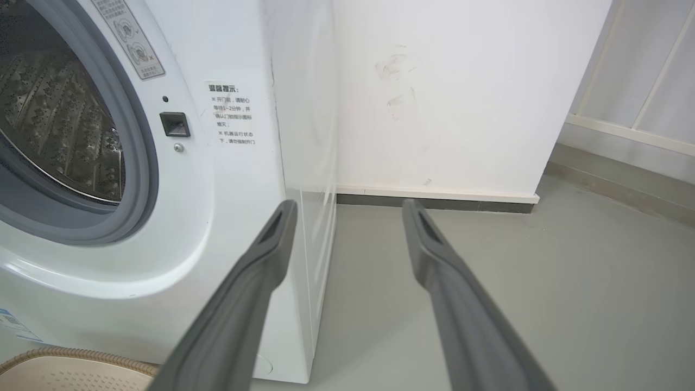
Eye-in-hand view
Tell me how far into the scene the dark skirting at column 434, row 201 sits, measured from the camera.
937 millimeters
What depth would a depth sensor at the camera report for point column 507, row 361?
54 millimeters
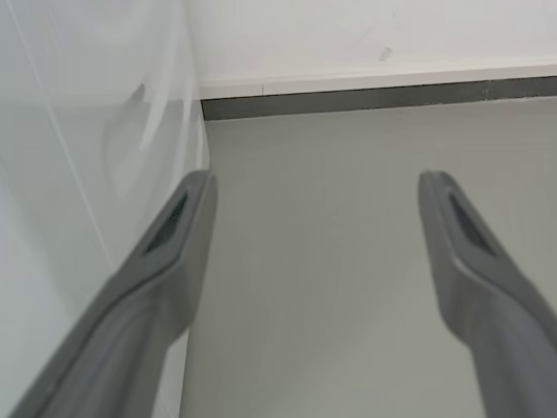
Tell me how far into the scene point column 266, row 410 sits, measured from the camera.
533 millimeters
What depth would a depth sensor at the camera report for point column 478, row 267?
85 millimeters
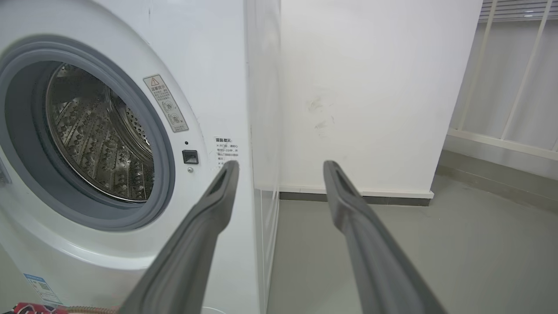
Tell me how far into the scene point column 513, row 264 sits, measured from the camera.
665 millimeters
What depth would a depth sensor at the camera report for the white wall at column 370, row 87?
818 millimeters
